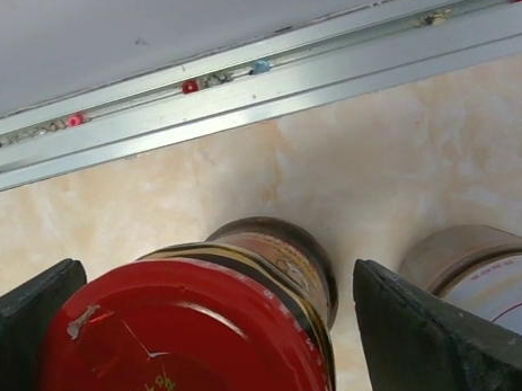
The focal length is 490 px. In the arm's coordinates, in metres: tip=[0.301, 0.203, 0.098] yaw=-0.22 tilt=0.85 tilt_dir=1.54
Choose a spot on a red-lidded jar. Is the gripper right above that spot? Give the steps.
Red-lidded jar: at (187, 372)
Where the gripper would land: (217, 272)
Gap right in the image ≈ 0.008 m (measured in the arm's xy plane; from this camera angle, the point appears left of the landing spot)
Gap up in the image ≈ -0.007 m
Image right, in the arm's axes = (cos(yaw), sin(yaw)) = (cos(-0.22), sin(-0.22)) = (0.976, -0.218)
Image up, in the arm's axes = (-sin(yaw), cos(yaw)) = (0.218, 0.976)
Move = gap right × image right + gap up × image up = 0.008 × (0.976, -0.218) + (-0.007) × (0.218, 0.976) = (0.006, -0.009) m
Goal = tip + move = (0.301, 0.203) + (0.006, -0.009) = (0.307, 0.194) m
Distance to move = √(0.006² + (-0.009)²) = 0.011 m
Lined up (within 0.02 m)? 0.011 < 0.02, so yes
